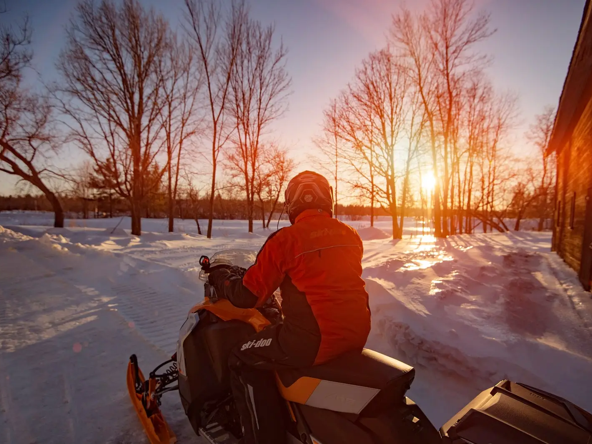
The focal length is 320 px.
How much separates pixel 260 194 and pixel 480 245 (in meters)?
18.9

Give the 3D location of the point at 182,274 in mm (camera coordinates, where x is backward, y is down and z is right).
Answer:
(-7015, 1133, -2461)

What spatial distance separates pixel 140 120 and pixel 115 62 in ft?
8.44

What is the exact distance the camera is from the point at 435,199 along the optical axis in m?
17.2

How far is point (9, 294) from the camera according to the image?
5.80 metres

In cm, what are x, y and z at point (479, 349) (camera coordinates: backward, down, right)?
(-333, 132, 190)

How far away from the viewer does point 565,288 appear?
5951 mm

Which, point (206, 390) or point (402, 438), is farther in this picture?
point (206, 390)

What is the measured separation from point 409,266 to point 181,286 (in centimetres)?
456

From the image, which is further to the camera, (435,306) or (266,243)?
(435,306)

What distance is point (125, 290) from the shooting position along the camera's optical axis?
626 cm

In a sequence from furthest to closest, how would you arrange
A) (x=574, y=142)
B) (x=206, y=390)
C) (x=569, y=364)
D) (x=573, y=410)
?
(x=574, y=142), (x=569, y=364), (x=206, y=390), (x=573, y=410)

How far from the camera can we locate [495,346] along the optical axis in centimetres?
336

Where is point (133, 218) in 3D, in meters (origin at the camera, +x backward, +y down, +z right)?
(-16.06, -0.16, -8.03)

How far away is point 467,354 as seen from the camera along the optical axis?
3.28 metres

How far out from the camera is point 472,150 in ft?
74.7

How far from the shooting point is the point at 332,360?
1.69m

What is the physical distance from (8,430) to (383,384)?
9.68 feet

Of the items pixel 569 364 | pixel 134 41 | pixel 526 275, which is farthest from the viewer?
pixel 134 41

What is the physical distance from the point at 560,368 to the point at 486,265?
12.5ft

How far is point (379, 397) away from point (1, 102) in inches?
711

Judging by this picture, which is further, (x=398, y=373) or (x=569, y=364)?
(x=569, y=364)

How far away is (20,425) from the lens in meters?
2.58
